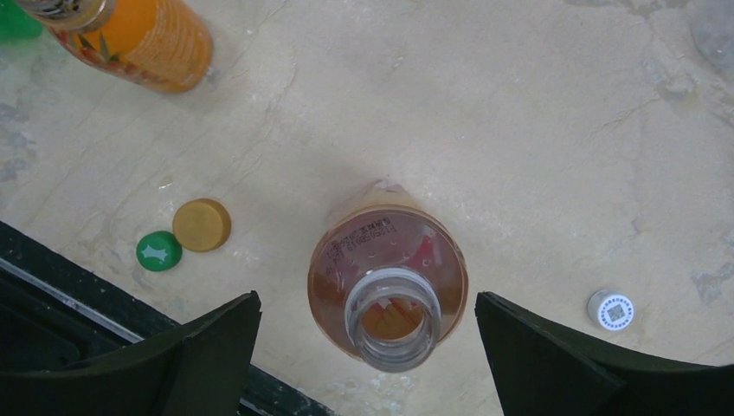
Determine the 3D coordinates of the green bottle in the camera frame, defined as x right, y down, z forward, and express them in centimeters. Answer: (-24.4, -12.8, 25.9)
